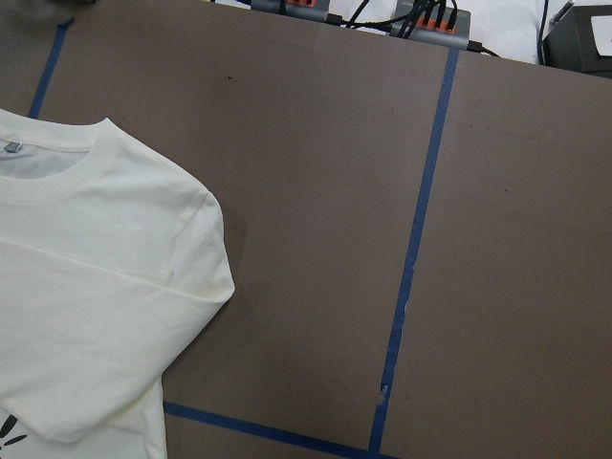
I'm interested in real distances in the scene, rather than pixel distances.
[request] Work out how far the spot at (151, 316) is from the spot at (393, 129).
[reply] Roughly 11.4 in.
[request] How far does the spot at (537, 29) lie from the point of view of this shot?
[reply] Roughly 21.9 in.
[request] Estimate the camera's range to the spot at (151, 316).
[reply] Roughly 15.9 in.
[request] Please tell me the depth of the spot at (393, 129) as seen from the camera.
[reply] Roughly 17.2 in.
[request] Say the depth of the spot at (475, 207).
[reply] Roughly 16.6 in.
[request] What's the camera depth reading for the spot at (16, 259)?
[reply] Roughly 16.7 in.
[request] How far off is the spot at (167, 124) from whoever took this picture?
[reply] Roughly 17.4 in.
